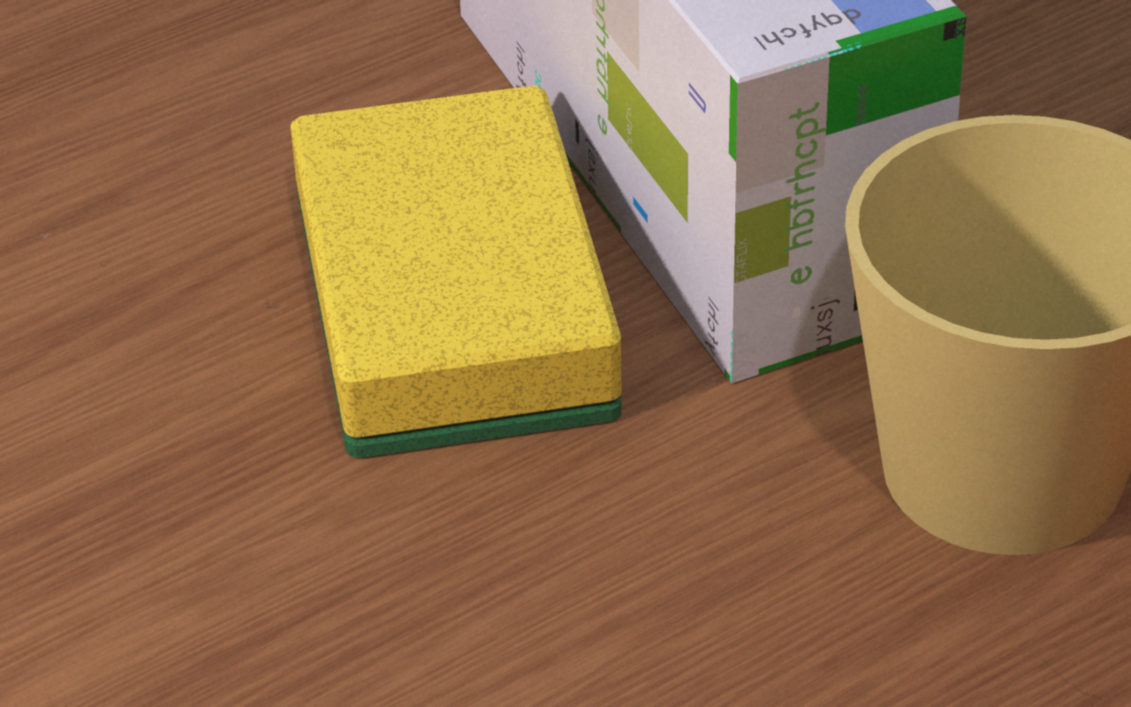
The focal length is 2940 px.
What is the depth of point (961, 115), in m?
0.814
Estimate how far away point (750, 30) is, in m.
0.685
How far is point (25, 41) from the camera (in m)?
0.849
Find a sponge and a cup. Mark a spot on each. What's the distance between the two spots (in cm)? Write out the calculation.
Sponge: at (454, 272), depth: about 72.5 cm
Cup: at (1010, 269), depth: about 70.8 cm
Difference in the image plane: about 13.5 cm
Depth difference = 72.5 - 70.8 = 1.7 cm
Distance = sqrt(difference in the image plane^2 + depth difference^2) = sqrt(13.5^2 + 1.7^2) = 13.6 cm
